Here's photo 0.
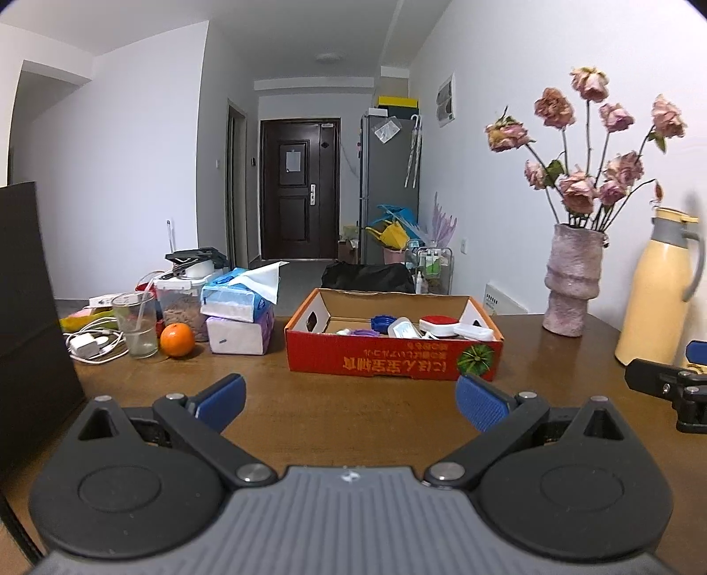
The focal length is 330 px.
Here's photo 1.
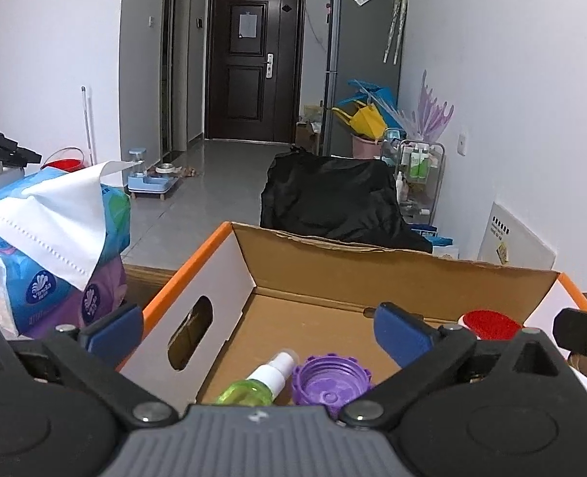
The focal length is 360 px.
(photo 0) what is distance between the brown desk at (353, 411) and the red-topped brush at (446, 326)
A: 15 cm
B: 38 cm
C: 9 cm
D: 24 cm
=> D
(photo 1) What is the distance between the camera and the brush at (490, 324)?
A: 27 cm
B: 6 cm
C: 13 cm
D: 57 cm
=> A
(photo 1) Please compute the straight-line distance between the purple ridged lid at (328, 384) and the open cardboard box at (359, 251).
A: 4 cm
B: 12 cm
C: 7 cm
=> B
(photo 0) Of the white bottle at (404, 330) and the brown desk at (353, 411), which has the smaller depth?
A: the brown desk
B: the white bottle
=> A
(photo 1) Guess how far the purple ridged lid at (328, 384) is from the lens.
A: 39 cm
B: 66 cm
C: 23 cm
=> C
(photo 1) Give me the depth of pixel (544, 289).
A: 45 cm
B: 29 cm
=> B
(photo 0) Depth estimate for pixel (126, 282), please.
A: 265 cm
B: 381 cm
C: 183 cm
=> A
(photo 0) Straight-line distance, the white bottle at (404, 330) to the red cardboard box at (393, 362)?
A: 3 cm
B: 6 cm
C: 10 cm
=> B
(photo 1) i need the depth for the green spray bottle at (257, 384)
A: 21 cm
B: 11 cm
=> A
